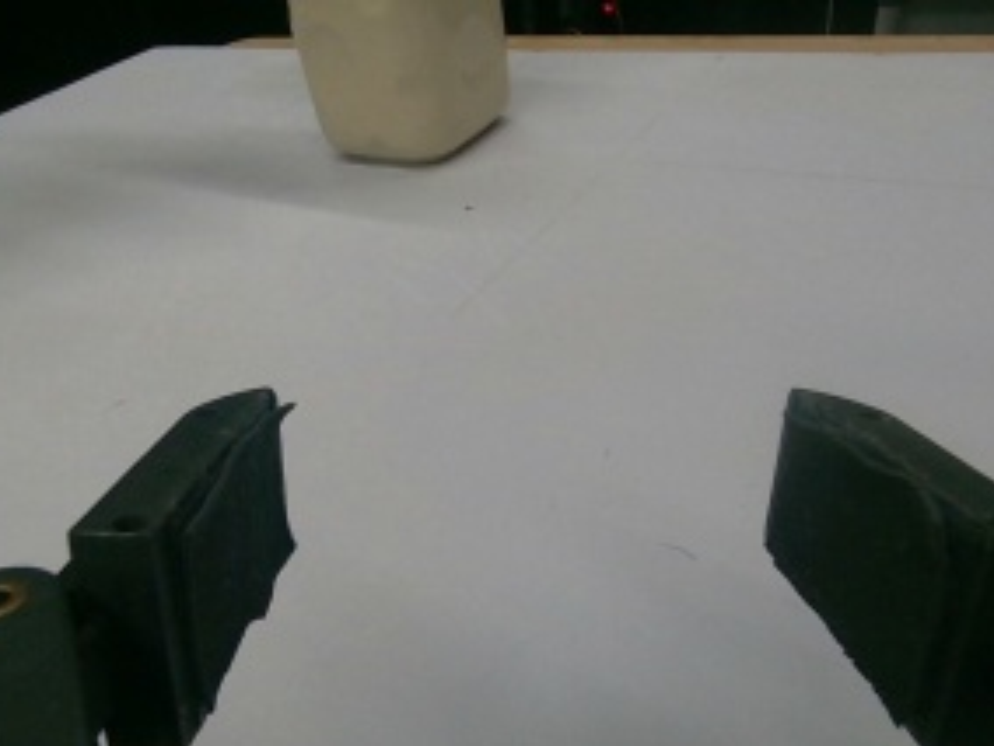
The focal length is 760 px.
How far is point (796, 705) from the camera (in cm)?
14.0
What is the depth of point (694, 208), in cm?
29.2
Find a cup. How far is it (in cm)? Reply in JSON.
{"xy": [404, 75], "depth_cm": 33.1}
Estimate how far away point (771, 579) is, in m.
0.162
